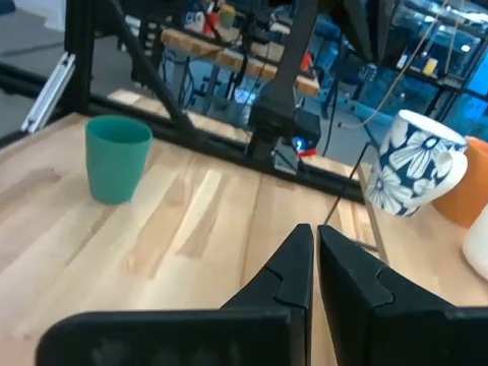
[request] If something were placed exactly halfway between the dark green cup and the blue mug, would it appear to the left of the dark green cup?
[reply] no
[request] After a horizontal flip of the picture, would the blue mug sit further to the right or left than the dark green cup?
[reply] left
